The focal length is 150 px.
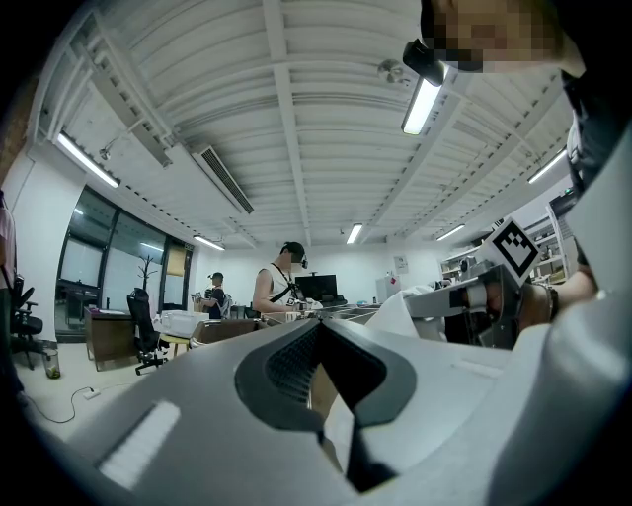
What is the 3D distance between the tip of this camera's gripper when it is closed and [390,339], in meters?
0.054

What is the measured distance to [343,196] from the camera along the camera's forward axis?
2.898 metres

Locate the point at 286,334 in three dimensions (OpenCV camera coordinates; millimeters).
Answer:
(-18, 51, 74)

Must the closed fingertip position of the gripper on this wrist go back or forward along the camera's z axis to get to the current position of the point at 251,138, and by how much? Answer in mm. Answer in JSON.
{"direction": "forward", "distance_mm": 1572}

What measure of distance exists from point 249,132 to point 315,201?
172.1 centimetres

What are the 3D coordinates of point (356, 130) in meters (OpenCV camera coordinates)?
(0.523, -1.519, 1.706)

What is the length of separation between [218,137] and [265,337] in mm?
2463

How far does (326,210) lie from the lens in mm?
3270

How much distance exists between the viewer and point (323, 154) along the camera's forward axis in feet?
6.695

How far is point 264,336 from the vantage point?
0.070 m

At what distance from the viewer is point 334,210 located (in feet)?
10.684

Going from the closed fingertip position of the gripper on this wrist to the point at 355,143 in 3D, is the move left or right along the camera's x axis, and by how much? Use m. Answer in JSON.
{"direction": "right", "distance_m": 0.537}

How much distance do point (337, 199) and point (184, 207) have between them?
118.20 inches

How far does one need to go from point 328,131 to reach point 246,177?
1.500 m

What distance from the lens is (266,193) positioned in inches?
104.08

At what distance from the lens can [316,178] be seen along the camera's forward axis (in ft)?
8.026

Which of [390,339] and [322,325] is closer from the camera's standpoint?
[390,339]

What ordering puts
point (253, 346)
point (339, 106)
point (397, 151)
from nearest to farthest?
point (253, 346)
point (339, 106)
point (397, 151)

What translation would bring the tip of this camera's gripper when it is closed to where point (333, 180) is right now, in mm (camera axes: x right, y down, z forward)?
(257, -1167, 2411)

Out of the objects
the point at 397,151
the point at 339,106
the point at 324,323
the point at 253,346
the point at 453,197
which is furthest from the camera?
the point at 453,197

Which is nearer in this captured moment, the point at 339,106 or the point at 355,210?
the point at 339,106

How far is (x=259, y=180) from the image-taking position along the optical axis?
235.9cm

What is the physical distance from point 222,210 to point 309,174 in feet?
5.803

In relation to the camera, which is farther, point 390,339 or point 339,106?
point 339,106

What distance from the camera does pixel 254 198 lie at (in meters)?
2.711

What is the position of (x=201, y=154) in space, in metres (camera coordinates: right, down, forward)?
(-1.533, -1.164, 1.491)

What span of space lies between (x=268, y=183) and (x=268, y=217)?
0.999 m
